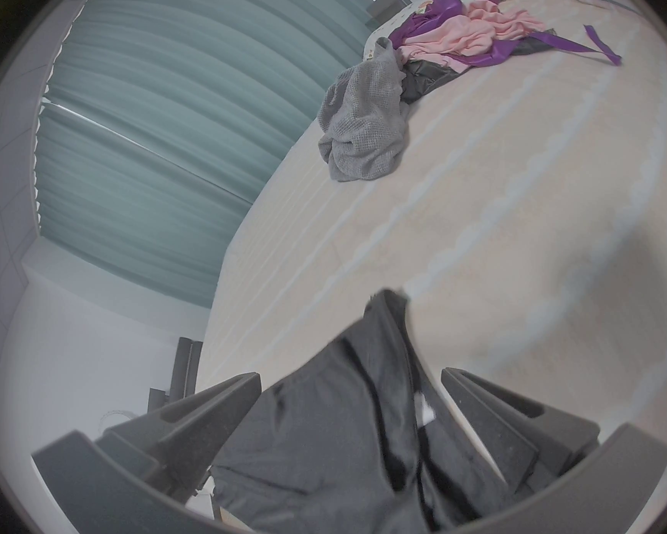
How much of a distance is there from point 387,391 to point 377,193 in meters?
0.21

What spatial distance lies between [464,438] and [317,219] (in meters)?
0.33

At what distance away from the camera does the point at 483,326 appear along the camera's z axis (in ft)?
0.33

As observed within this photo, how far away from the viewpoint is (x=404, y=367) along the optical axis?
4.74 inches

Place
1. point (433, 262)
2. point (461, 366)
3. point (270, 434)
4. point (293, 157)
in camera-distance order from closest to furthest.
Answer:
point (461, 366) → point (433, 262) → point (270, 434) → point (293, 157)

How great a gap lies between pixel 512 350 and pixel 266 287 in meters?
0.40

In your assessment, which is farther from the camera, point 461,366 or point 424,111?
point 424,111

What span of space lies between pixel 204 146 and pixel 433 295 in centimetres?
165.4

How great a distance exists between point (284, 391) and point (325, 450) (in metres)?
0.09

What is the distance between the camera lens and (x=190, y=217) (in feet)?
4.82

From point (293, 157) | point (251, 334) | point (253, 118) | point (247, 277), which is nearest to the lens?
point (251, 334)

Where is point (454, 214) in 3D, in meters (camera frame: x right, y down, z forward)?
(0.099, -0.044, 0.145)

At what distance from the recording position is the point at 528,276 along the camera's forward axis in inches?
3.48

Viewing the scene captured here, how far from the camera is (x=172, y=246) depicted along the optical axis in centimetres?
159.9

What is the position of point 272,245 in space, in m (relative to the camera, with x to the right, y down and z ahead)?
(-0.153, -0.053, 0.486)

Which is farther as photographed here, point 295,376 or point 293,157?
point 293,157

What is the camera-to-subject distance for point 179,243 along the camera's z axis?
1.60 metres

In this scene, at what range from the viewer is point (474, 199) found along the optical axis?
0.440 feet

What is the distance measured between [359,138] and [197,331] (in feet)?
8.66

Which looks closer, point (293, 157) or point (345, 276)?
point (345, 276)

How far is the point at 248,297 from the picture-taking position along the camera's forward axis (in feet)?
1.60

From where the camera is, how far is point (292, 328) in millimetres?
266

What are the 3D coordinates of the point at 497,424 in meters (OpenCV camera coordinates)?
(0.052, 0.050, 0.040)
